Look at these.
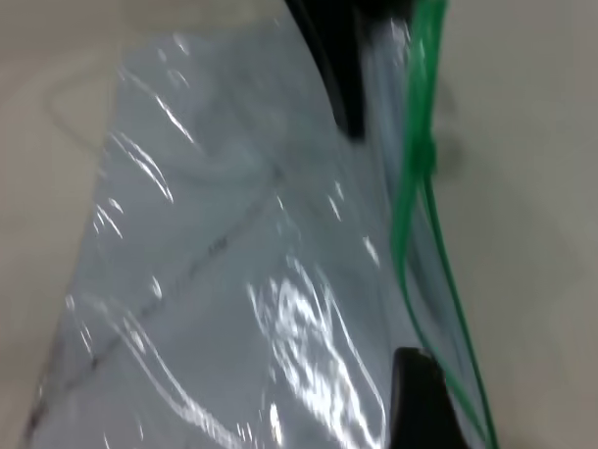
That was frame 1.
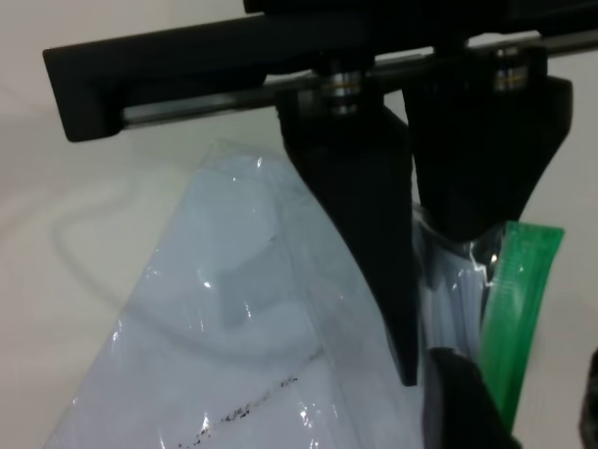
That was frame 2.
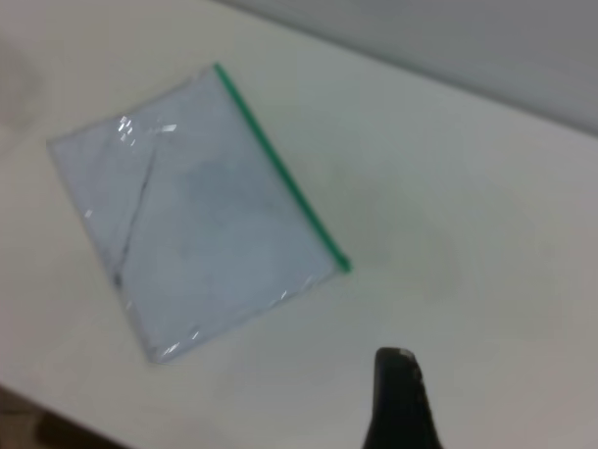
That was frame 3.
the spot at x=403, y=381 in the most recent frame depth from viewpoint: 108 millimeters
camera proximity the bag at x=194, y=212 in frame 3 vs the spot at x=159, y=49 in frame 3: The bag at x=194, y=212 in frame 3
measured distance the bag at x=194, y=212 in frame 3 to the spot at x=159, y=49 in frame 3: 253 millimeters
